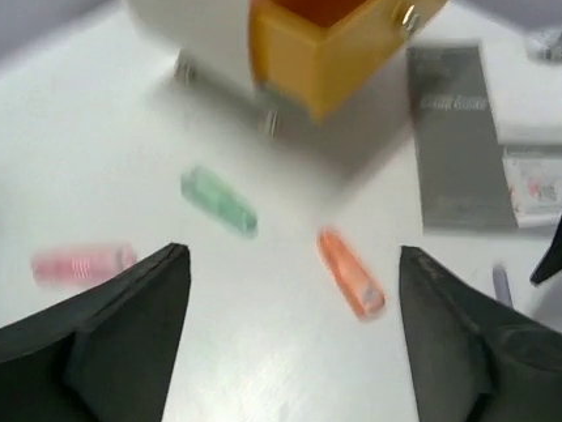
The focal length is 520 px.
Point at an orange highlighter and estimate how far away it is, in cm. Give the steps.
Pixel: (350, 271)
Edges: (319, 232), (378, 315)
Size in the image = √((378 - 319)² + (315 - 232)²) = 102 px
True size ≈ 8.9 cm
Depth = focal length · true size / size in the image = 520 · 8.9 / 102 = 45.4 cm
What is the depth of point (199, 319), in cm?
42.2
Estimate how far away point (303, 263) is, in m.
0.45
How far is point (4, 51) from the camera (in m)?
0.58
